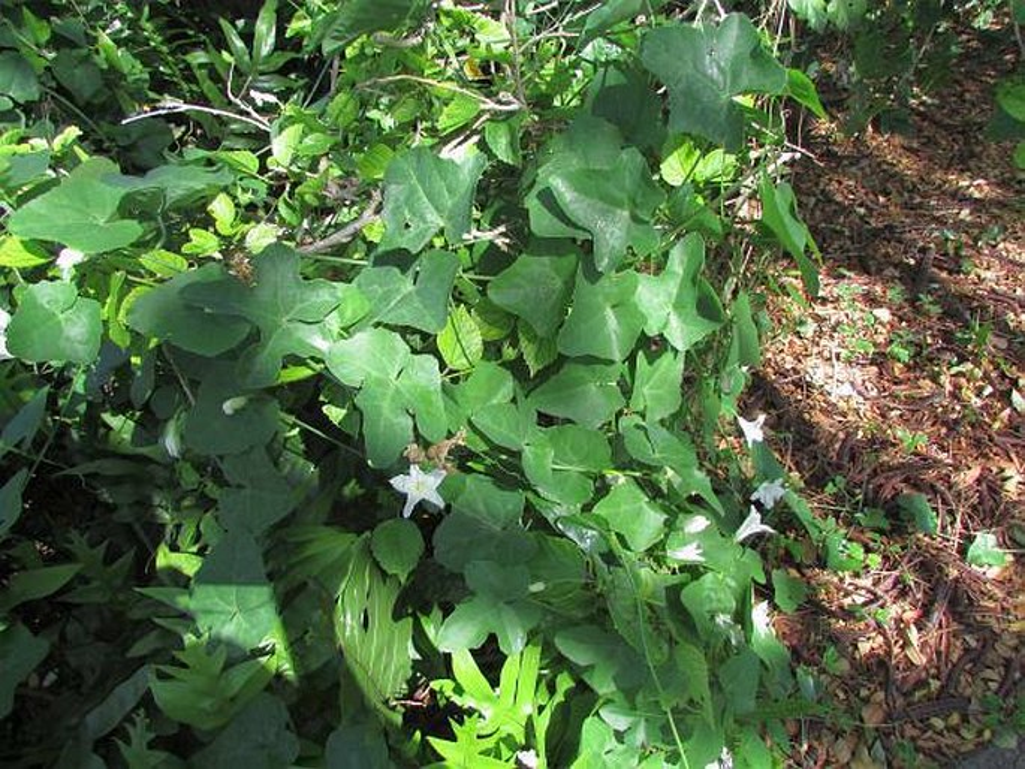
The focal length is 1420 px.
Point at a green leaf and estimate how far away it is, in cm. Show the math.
Position in the image: (373, 633)
Edge pixels: (358, 546), (389, 720)
Size in the image = sqrt((389 - 358)**2 + (720 - 546)**2) = 177 px
True size ~ 15.4 cm
Depth = focal length * true size / size in the image = 1420 * 15.4 / 177 = 123.5 cm
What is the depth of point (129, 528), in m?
1.411
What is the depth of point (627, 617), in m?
1.203
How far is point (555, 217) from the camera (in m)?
1.160
